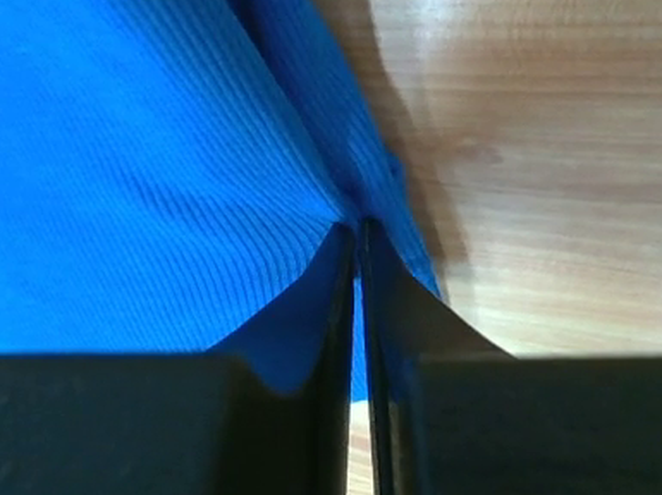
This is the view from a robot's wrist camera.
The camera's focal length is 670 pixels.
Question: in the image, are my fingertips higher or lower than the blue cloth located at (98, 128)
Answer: lower

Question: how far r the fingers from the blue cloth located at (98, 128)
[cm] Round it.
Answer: 6 cm

